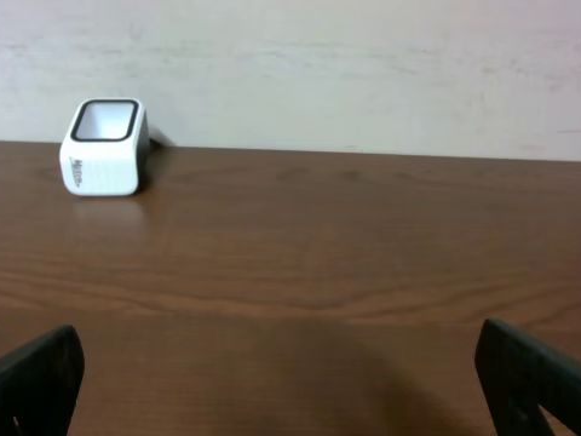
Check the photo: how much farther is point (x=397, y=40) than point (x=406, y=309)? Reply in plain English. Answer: Point (x=397, y=40) sits 18.9 centimetres further back.
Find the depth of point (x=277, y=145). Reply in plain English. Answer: Its depth is about 60.5 centimetres.
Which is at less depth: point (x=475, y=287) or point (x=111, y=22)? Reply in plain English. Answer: Point (x=475, y=287), I think.
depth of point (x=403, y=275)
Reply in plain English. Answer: It's 37.2 centimetres away.
